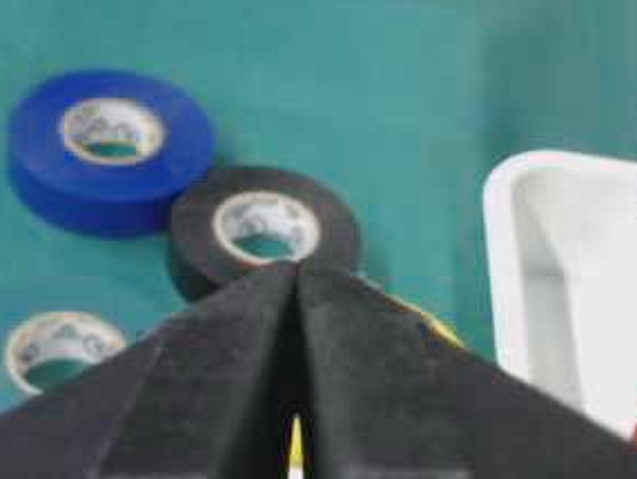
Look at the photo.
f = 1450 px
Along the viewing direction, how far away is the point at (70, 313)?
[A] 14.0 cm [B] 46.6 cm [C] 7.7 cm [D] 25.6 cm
B
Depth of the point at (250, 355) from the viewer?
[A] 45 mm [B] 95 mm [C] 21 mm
B
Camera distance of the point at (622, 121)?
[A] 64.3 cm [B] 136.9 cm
A
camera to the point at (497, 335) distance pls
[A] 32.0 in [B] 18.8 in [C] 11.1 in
B
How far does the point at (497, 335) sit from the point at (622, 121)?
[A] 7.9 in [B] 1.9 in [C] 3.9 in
A
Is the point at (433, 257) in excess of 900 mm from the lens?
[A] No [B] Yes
A
